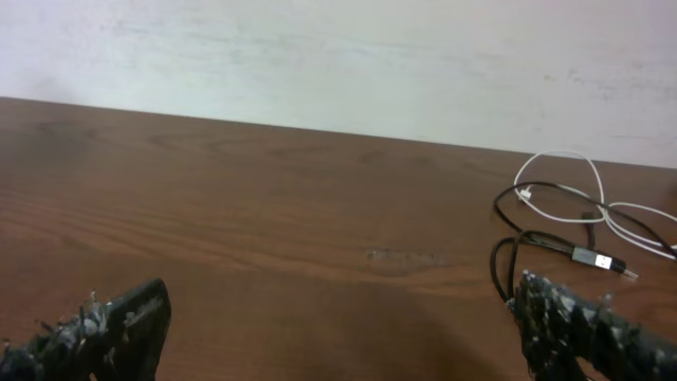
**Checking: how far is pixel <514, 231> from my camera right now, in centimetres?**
40.9

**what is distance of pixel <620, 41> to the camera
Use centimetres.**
50.6

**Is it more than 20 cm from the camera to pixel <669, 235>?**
yes

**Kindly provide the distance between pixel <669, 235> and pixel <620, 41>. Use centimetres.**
28.9

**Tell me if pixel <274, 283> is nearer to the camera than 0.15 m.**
no

